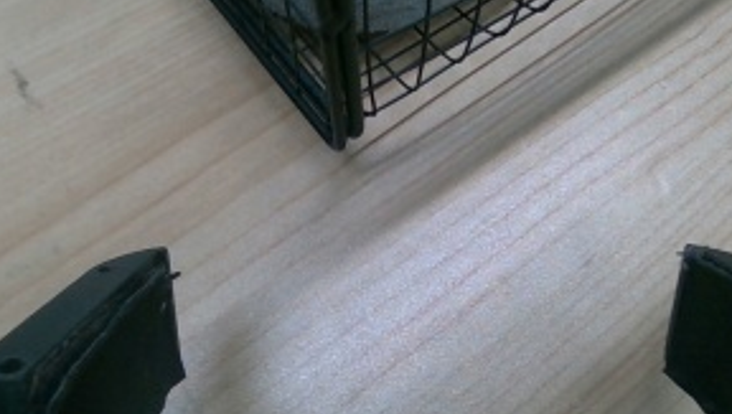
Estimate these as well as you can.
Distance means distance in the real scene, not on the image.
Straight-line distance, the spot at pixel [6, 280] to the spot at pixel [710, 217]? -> 164 millimeters
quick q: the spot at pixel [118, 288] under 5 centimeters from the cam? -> Nope
